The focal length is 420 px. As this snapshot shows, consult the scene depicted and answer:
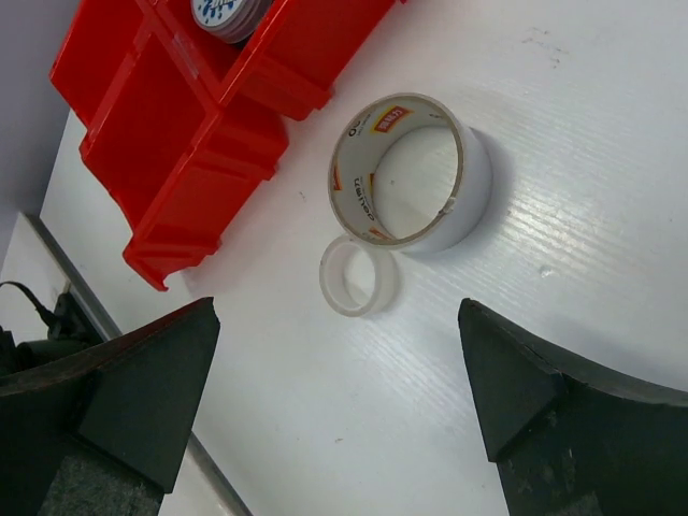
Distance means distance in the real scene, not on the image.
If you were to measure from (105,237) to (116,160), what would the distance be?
0.156 metres

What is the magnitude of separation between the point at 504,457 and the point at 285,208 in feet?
0.846

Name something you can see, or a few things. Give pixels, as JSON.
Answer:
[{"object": "larger grey tape ring", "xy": [475, 183]}, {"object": "small ring", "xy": [329, 277]}]

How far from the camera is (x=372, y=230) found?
254mm

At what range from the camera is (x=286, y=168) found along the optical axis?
33.0 centimetres

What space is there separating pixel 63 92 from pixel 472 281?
435 mm

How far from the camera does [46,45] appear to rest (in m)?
0.538

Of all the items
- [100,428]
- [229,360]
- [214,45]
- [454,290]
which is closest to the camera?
[100,428]

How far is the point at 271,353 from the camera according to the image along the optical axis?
0.330 meters

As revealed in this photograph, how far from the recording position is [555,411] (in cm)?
7.7

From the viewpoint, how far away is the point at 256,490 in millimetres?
332

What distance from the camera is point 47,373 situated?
8.1 centimetres

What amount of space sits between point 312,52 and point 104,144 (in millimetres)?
202

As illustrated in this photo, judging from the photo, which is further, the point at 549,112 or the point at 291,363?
the point at 291,363

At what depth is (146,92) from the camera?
33.7cm

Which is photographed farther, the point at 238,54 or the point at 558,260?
the point at 238,54

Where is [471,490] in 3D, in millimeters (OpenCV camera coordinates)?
(67, 134, 237)

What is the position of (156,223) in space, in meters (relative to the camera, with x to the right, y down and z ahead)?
(-0.141, -0.023, 0.301)
